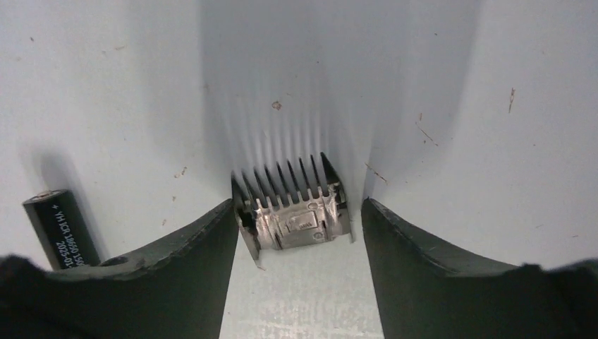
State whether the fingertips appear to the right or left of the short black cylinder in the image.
right
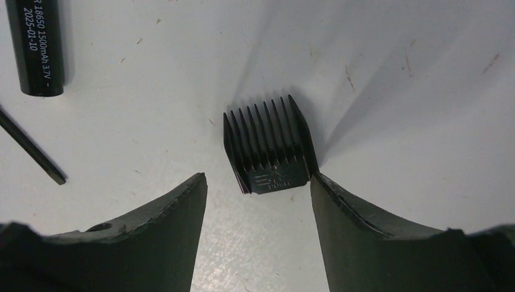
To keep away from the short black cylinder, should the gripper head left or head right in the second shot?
right
